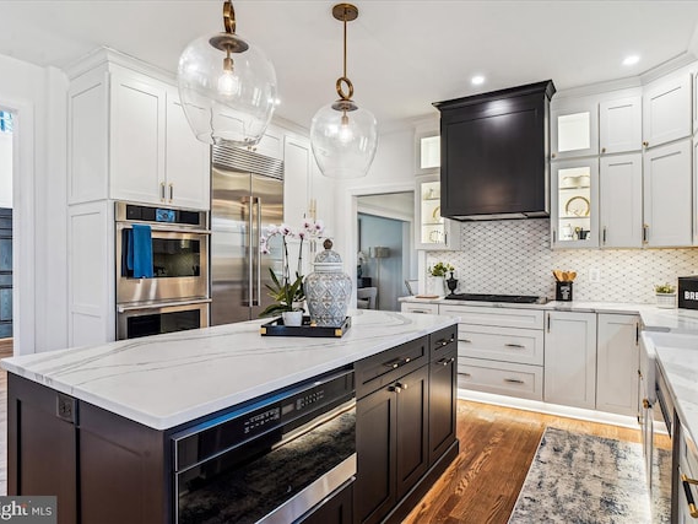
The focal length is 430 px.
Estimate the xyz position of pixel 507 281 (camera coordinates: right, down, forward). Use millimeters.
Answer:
(1607, 199, 4280)

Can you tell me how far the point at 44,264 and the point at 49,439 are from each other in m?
2.58

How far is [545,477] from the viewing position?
256cm

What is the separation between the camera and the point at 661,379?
1698mm

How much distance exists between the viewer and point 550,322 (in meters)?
3.56

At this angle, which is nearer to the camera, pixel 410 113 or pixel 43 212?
pixel 43 212

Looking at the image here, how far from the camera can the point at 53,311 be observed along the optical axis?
353 cm

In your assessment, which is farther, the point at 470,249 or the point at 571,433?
the point at 470,249

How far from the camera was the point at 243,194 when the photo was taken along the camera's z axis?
419 centimetres

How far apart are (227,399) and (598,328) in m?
3.21

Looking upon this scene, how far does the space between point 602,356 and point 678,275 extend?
974mm

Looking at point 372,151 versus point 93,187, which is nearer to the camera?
point 372,151

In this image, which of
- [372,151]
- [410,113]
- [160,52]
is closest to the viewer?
[372,151]

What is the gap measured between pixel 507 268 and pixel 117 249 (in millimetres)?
3474

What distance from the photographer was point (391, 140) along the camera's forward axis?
4.90 metres

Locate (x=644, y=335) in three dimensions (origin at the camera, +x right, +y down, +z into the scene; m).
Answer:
(1.67, 0.42, 2.36)

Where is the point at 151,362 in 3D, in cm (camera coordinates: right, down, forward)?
(-70, 36, 156)

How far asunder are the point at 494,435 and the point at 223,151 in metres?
3.33

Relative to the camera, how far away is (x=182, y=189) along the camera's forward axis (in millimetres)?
3634

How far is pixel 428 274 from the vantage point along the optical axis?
4728mm

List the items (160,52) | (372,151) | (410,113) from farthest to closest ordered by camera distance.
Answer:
(410,113), (160,52), (372,151)

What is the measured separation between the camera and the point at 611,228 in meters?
3.53

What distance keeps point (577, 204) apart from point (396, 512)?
3051 millimetres
